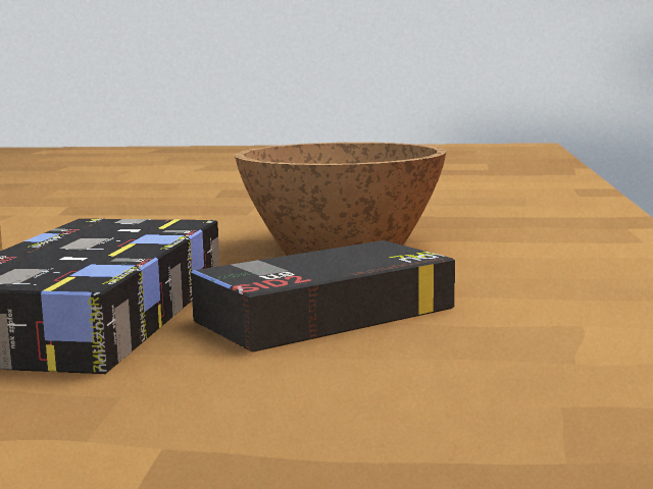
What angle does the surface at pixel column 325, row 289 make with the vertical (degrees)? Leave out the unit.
0
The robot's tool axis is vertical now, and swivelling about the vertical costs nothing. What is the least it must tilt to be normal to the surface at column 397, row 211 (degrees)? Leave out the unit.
64
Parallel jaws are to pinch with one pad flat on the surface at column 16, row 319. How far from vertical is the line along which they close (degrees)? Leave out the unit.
90
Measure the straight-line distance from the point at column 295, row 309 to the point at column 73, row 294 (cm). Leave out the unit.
7.3
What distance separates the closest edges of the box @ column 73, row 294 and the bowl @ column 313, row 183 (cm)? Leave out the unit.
3.1
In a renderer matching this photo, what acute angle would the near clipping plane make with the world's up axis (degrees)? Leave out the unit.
12
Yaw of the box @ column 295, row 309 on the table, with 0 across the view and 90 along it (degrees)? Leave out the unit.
33
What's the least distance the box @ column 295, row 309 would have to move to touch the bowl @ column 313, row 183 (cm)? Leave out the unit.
3.2
